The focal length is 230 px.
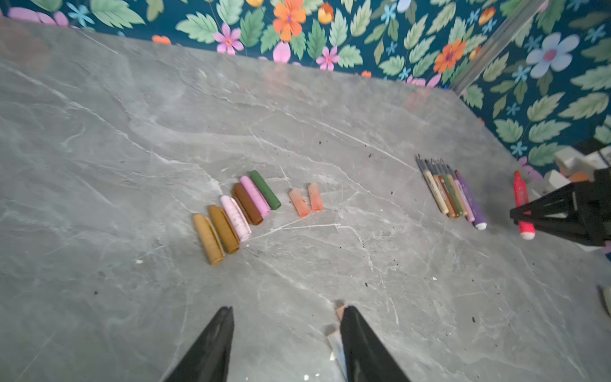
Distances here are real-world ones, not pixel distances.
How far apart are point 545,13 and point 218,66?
0.801 metres

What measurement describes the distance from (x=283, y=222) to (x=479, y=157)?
1.715 feet

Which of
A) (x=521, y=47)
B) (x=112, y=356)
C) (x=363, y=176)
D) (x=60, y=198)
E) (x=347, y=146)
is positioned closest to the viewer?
(x=112, y=356)

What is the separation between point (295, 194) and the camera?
314mm

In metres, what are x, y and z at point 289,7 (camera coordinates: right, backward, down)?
(-0.036, -0.471, -0.358)

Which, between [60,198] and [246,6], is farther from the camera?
[246,6]

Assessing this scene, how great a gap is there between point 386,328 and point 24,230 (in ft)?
1.246

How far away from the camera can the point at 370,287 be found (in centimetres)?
28.4

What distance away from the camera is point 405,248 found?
335 mm

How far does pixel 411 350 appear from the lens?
25.9 centimetres

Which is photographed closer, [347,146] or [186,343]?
[186,343]

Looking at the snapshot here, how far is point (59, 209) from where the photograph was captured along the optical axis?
0.214 metres

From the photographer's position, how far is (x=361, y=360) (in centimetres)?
8.3

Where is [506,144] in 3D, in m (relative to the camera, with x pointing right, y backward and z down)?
(0.565, -0.686, -0.123)

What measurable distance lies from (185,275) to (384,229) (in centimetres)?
26.7

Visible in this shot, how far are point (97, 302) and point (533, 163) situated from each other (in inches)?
35.85

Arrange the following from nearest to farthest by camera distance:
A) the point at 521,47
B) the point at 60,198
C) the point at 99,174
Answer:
1. the point at 60,198
2. the point at 99,174
3. the point at 521,47

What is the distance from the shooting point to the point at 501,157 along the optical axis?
1.960 feet

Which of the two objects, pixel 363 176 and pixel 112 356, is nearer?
pixel 112 356

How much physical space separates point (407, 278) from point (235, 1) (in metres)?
0.543

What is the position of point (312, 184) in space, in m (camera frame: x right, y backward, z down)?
(0.008, -0.331, -0.009)

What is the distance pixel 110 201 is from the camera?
0.234m

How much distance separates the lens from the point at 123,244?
217 mm
